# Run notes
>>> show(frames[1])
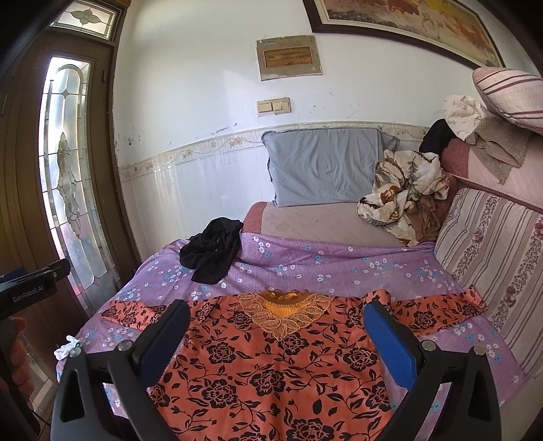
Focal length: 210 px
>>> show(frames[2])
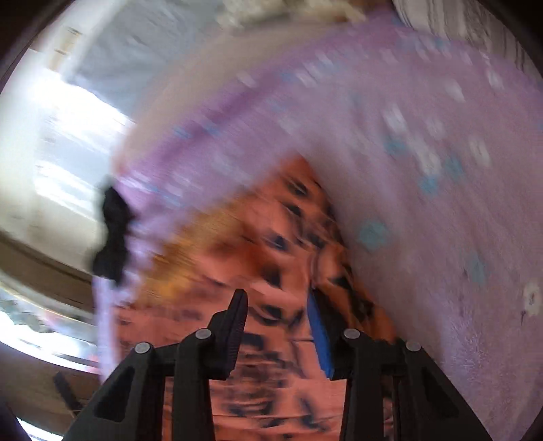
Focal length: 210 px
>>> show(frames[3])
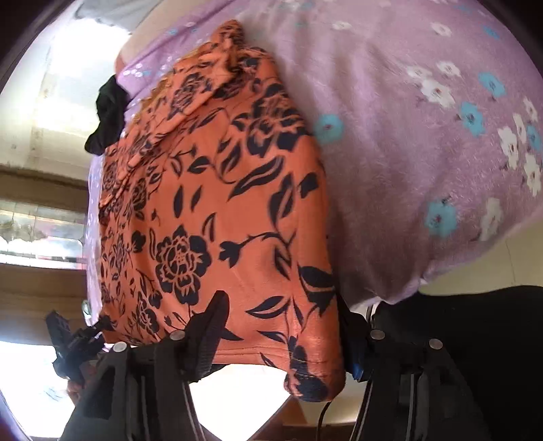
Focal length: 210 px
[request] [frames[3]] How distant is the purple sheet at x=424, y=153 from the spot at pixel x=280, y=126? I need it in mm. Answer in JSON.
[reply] {"value_mm": 88}
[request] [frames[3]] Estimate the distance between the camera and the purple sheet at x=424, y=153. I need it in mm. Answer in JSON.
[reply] {"value_mm": 88}
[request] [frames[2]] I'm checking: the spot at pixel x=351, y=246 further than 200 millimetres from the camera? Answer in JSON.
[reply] {"value": false}
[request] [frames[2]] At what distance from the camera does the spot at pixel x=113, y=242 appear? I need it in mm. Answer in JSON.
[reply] {"value_mm": 454}
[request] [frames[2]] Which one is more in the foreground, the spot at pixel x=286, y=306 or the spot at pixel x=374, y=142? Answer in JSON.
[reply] {"value": "spot at pixel x=286, y=306"}
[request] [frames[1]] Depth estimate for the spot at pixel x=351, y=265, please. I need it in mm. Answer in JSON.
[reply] {"value_mm": 746}
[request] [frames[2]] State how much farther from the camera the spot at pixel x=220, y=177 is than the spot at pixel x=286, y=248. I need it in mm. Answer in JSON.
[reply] {"value_mm": 147}
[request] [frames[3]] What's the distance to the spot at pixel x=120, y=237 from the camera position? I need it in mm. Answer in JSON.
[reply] {"value_mm": 272}
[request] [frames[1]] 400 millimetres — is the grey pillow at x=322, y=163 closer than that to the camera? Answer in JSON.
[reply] {"value": false}
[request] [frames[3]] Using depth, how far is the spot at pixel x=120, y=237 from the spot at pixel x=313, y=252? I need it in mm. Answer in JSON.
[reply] {"value_mm": 323}
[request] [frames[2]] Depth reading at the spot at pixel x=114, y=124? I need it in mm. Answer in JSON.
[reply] {"value_mm": 490}
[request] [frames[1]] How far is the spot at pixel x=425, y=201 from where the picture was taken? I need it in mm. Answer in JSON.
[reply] {"value_mm": 689}
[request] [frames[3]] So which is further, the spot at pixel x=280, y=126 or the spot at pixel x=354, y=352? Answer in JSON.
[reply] {"value": "spot at pixel x=280, y=126"}
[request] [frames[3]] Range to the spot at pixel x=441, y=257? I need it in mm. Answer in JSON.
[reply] {"value_mm": 91}
